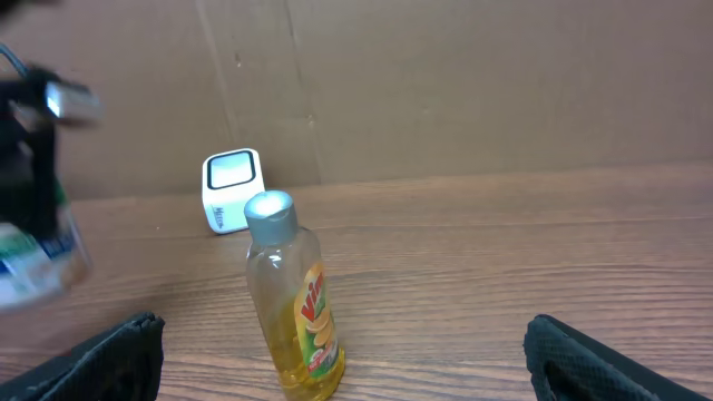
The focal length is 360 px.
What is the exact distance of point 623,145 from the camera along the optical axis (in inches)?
21.46

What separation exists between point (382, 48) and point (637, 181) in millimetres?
413

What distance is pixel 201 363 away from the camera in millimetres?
322

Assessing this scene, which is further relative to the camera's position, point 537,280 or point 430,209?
point 430,209

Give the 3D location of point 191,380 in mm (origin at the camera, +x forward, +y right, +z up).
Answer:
(307, -139, -155)

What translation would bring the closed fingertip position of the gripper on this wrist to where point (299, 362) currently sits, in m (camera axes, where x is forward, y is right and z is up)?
(0.158, -0.038, -0.080)

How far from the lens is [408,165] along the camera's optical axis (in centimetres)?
61.6

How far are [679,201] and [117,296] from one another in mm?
700

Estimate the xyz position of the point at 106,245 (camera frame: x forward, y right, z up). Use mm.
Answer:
(554, -382, -72)

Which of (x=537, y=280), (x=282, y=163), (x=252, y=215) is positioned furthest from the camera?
(x=282, y=163)

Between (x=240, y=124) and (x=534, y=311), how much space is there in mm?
530

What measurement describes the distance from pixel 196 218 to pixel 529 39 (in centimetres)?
57.5

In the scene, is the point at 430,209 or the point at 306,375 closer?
the point at 306,375

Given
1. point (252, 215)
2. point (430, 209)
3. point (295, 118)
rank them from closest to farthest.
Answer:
1. point (252, 215)
2. point (430, 209)
3. point (295, 118)

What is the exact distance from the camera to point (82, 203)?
0.74 metres

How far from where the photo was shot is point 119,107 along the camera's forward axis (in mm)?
663

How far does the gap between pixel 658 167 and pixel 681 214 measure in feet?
0.47

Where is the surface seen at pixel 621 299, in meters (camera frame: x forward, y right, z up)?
(0.320, 0.240, -0.089)

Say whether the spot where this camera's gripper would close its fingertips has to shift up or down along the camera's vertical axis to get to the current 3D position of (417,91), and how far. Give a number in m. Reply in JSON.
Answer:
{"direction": "up", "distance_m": 0.201}

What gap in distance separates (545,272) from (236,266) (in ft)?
1.16

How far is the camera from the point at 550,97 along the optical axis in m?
0.53

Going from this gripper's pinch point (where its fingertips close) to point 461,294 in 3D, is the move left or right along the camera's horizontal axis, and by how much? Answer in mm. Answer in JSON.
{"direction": "right", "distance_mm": 107}

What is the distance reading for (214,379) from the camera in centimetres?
30.5

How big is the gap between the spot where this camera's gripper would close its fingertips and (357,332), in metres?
0.25

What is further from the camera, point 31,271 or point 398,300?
point 398,300

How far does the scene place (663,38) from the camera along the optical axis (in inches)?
18.86

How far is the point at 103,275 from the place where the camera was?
478 millimetres
